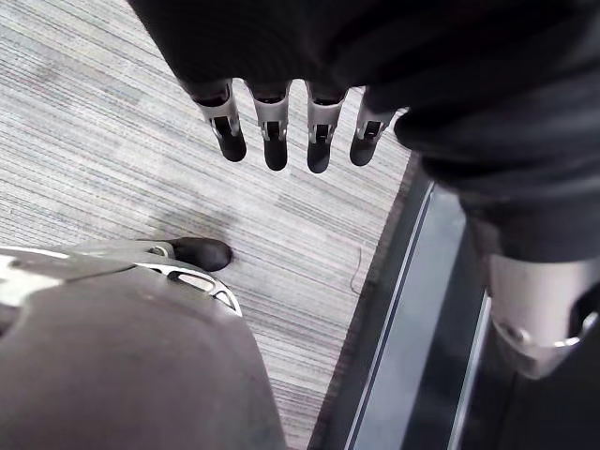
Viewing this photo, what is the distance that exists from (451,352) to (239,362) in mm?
571

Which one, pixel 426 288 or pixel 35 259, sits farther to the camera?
pixel 426 288

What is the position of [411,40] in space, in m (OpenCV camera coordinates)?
(0.019, -0.036, 0.053)

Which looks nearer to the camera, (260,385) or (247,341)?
(260,385)

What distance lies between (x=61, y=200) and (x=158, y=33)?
0.59 meters

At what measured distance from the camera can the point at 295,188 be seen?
611 millimetres

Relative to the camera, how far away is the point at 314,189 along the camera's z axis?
622mm

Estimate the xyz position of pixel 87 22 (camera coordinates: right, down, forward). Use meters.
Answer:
(-0.405, -0.384, 0.516)

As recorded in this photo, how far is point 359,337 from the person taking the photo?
632mm

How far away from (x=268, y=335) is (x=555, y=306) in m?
0.56

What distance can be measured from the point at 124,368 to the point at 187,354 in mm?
23

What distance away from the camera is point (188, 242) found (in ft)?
1.71

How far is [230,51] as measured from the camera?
0.239 ft

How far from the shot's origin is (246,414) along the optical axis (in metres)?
0.11

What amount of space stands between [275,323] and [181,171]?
1.167 feet

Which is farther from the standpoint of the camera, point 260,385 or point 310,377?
point 310,377

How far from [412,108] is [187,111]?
59.4 centimetres

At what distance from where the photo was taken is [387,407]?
544 millimetres

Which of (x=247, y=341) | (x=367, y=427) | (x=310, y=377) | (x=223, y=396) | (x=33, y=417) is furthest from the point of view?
(x=310, y=377)

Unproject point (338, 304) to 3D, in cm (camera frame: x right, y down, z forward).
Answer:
(6.6, 15.7, 62.7)

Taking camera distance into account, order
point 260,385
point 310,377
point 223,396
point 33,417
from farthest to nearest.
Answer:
1. point 310,377
2. point 260,385
3. point 223,396
4. point 33,417

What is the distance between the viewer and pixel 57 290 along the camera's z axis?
102mm

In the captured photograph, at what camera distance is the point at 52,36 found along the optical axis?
501mm
